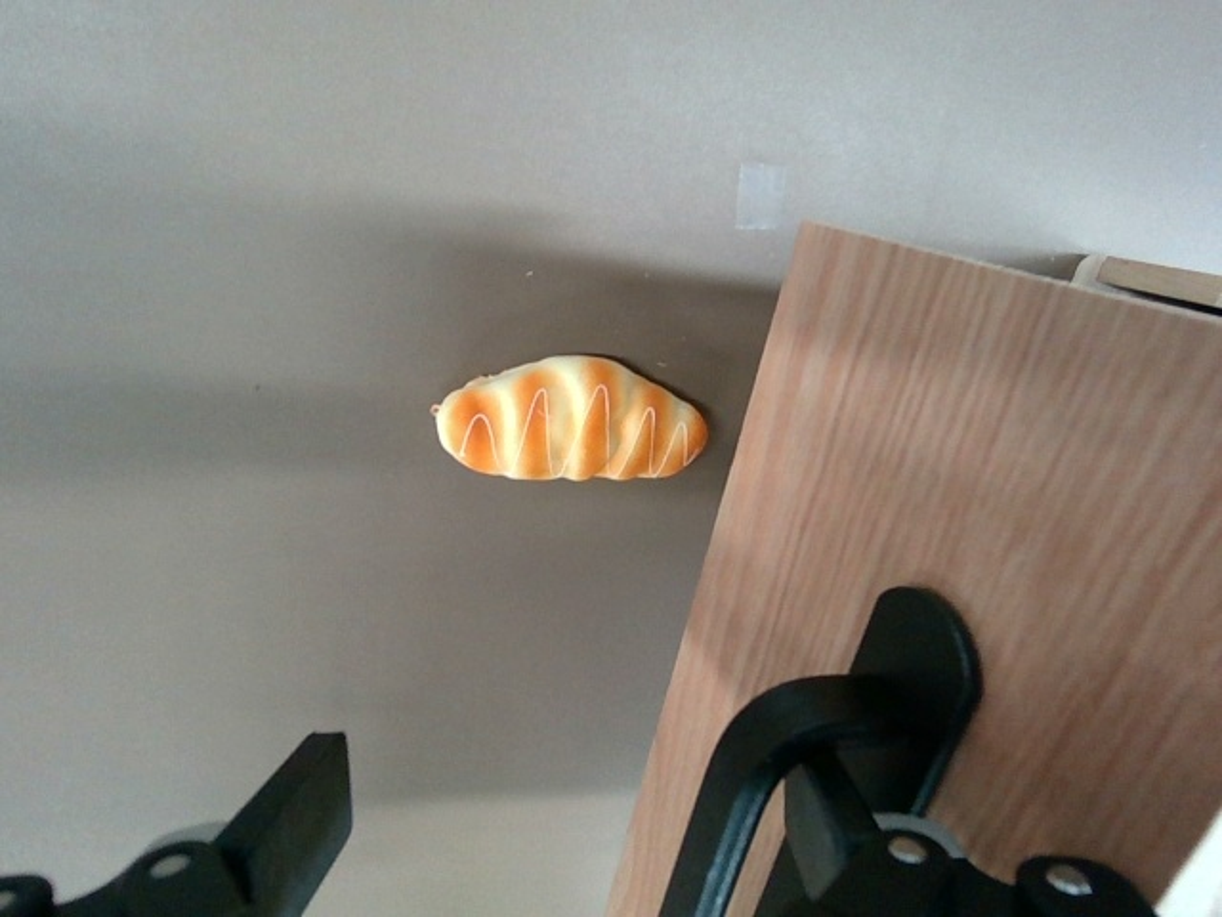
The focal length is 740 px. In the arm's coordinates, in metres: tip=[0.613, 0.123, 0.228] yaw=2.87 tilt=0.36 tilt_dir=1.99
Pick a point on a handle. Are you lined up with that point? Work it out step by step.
Handle: pixel (913, 675)
Where the gripper would land: (485, 404)
Offset right in the picture ≈ 0.060 m
Offset up in the picture ≈ 0.025 m (measured parallel to the ground, though from here the point appears below the landing spot)
Picture right, in the arm's axes = (cos(yaw), sin(yaw)) = (cos(2.87), sin(2.87)) = (-0.963, 0.268)
Picture up, in the arm's axes = (-sin(yaw), cos(yaw)) = (-0.268, -0.963)
Move = offset right * picture right + offset up * picture up = 0.060 * (-0.963, 0.268) + 0.025 * (-0.268, -0.963) = (-0.064, -0.008) m
New position = tip + move = (0.613, 0.123) + (-0.064, -0.008) = (0.549, 0.115) m
Length of the move = sqrt((-0.064)^2 + (-0.008)^2) = 0.064 m
Lined up (within 0.02 m)? 0.064 >= 0.02, so no
